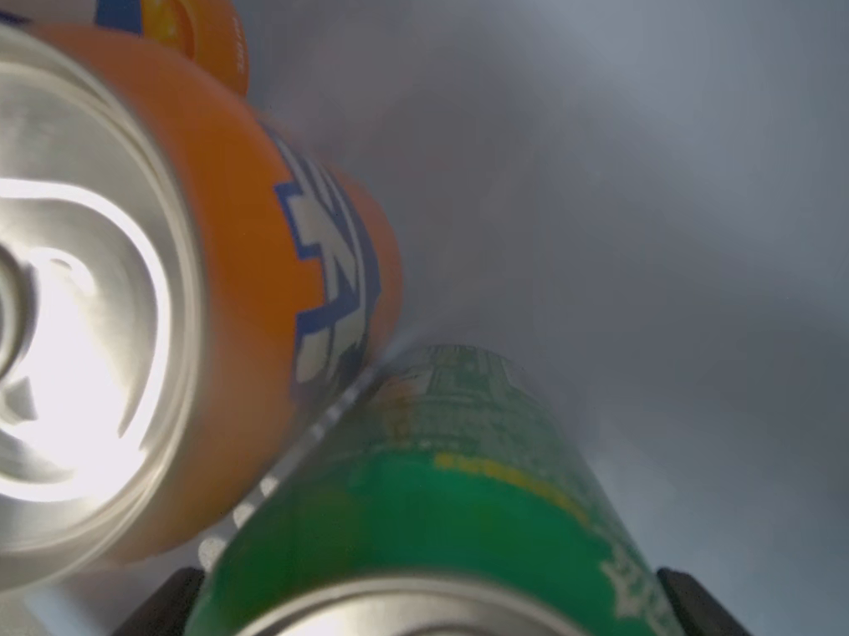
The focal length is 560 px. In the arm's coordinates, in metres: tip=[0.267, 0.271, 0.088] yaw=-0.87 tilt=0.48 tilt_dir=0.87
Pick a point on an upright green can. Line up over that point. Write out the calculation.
Upright green can: pixel (432, 499)
Spot straight below the gripper: (453, 458)
Error right in the picture ≈ 0.002 m
Error up in the picture ≈ 0.027 m (measured parallel to the ground, though from here the point appears below the landing spot)
Picture right, in the arm's axes = (cos(yaw), sin(yaw)) = (cos(-0.87), sin(-0.87)) = (0.645, -0.764)
Picture up, in the arm's axes = (-sin(yaw), cos(yaw)) = (0.764, 0.645)
Move = error right · picture right + error up · picture up = 0.002 · (0.645, -0.764) + 0.027 · (0.764, 0.645) = (0.022, 0.016) m
Target = tip + move = (0.267, 0.271) + (0.022, 0.016) = (0.289, 0.287) m
Length of the move = √(0.022² + 0.016²) = 0.027 m
Lined up before moving (within 0.02 m)? 0.027 ≥ 0.02, so no
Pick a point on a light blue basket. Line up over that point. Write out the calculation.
Light blue basket: pixel (821, 134)
Spot straight below the gripper: (453, 458)
Error right in the picture ≈ 0.100 m
Error up in the picture ≈ 0.087 m
Picture right, in the arm's axes = (cos(yaw), sin(yaw)) = (cos(-0.87), sin(-0.87)) = (0.645, -0.764)
Picture up, in the arm's axes = (-sin(yaw), cos(yaw)) = (0.764, 0.645)
Move = error right · picture right + error up · picture up = 0.100 · (0.645, -0.764) + 0.087 · (0.764, 0.645) = (0.131, -0.020) m
Target = tip + move = (0.267, 0.271) + (0.131, -0.020) = (0.398, 0.251) m
Length of the move = √(0.131² + (-0.020)²) = 0.133 m
Lined up before moving (within 0.02 m)? 0.133 ≥ 0.02, so no
